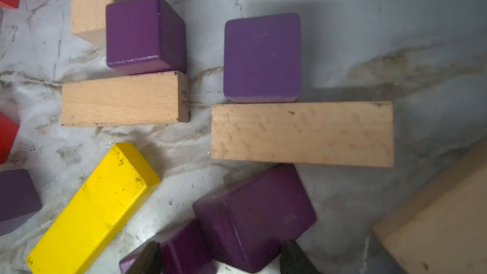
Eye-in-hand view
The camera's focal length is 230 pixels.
Two claims: the purple brick @ (258, 213) is to the left of the purple cube @ (145, 25), or the purple brick @ (258, 213) is to the right of the purple cube @ (145, 25), from the camera's view. Which direction appears in the false claim: right or left?
=> left
If a person described the purple cube @ (145, 25) as being to the left of the purple brick @ (258, 213) here, did they get it right?
=> yes
